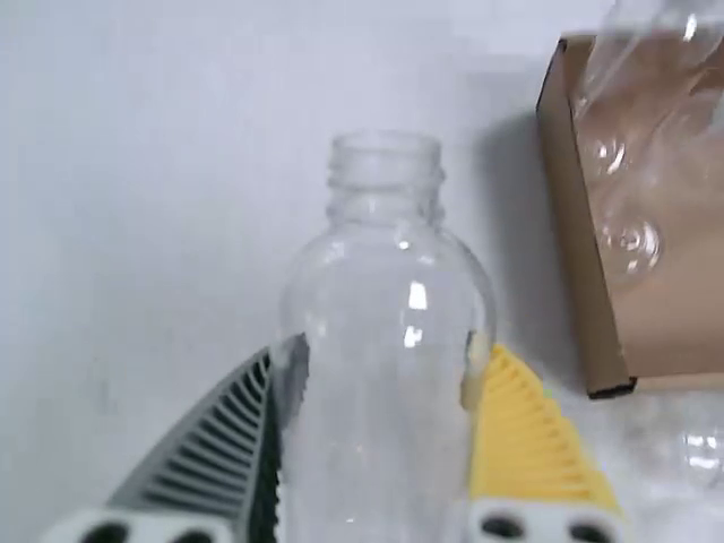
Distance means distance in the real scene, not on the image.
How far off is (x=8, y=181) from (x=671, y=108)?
367 mm

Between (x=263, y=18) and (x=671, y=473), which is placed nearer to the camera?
(x=671, y=473)

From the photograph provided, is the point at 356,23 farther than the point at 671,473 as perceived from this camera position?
Yes

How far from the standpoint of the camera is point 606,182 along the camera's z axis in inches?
10.30

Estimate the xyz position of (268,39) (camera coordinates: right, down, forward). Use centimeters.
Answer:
(-5.8, -14.4, 31.4)

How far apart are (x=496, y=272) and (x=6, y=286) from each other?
10.27 inches

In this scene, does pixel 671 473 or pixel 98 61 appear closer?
pixel 671 473

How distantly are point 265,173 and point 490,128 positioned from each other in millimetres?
129

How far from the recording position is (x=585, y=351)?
0.774 ft

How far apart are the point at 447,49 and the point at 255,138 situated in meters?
0.125

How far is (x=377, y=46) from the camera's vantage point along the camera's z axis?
0.306m

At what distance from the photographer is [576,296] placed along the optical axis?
24.0 cm

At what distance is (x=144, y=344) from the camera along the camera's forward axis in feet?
0.864

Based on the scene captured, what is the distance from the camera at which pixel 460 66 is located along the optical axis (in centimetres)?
29.8

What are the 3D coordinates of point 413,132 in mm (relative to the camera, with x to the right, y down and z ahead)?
(29, -79, 288)

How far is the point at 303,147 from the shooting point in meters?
0.293

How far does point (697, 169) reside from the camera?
10.13 inches

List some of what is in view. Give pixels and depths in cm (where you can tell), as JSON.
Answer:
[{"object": "box", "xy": [577, 225], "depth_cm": 23.3}, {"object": "clear open-necked bottle", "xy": [385, 328]}]
